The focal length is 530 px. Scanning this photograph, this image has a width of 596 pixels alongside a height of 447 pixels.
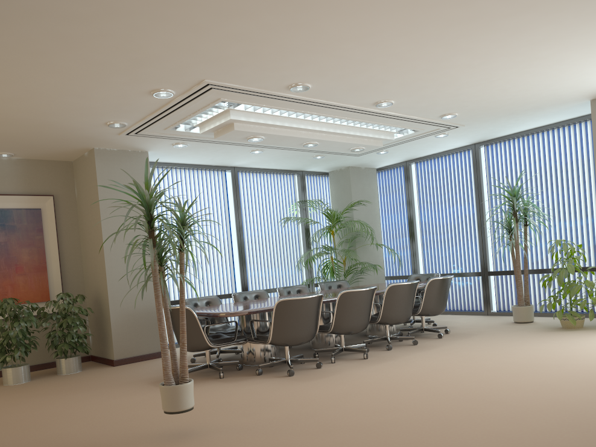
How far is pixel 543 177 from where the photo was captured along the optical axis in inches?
344

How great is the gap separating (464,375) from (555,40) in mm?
3214

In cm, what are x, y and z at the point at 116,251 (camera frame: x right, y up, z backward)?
(-256, -39, -747)

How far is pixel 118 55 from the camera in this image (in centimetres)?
455

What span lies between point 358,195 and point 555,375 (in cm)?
647

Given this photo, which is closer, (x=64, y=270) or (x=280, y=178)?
(x=64, y=270)

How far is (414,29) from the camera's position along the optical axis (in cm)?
457

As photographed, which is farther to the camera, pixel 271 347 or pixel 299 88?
pixel 271 347

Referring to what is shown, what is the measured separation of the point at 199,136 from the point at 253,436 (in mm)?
4689

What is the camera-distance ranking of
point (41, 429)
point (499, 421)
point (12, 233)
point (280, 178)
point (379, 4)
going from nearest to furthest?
point (499, 421) < point (379, 4) < point (41, 429) < point (12, 233) < point (280, 178)

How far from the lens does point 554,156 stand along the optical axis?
8644 mm

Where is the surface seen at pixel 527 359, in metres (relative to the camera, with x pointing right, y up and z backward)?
(2.41, -1.42, -5.48)

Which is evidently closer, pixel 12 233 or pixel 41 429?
pixel 41 429

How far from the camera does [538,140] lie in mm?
8837

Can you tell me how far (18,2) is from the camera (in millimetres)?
3589

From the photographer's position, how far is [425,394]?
441 centimetres

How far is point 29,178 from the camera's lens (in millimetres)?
7757

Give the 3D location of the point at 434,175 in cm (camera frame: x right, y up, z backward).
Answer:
(260, 90, -1033)

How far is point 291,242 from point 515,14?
6.69 metres

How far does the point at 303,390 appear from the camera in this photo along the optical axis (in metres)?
4.92

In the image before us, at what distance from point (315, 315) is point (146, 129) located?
3.14 m

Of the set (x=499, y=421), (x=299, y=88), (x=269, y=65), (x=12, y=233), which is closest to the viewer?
(x=499, y=421)

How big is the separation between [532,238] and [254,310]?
536cm
